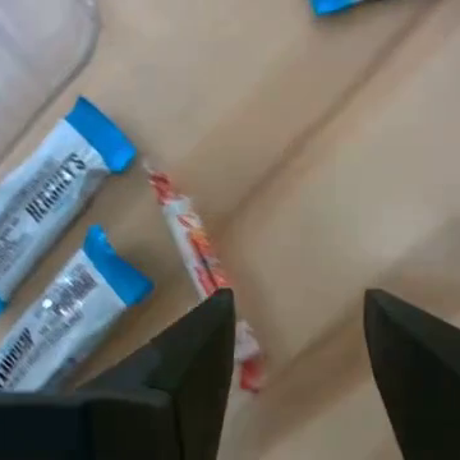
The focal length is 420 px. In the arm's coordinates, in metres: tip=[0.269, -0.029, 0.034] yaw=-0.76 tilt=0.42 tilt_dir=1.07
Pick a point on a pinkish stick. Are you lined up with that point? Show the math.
Pinkish stick: at (198, 257)
Going straight down, the gripper lands at: (304, 291)
Gap right in the picture ≈ -0.039 m
Gap up in the picture ≈ 0.013 m
Picture right, in the arm's axes = (cos(yaw), sin(yaw)) = (cos(-0.76), sin(-0.76)) = (0.725, -0.689)
Picture up, in the arm's axes = (-sin(yaw), cos(yaw)) = (0.689, 0.725)
Move = gap right · picture right + gap up · picture up = -0.039 · (0.725, -0.689) + 0.013 · (0.689, 0.725) = (-0.019, 0.036) m
Goal = tip + move = (0.269, -0.029) + (-0.019, 0.036) = (0.250, 0.007) m
Length of the move = √((-0.019)² + 0.036²) = 0.041 m
Lined up (within 0.02 m)? 0.041 ≥ 0.02, so no
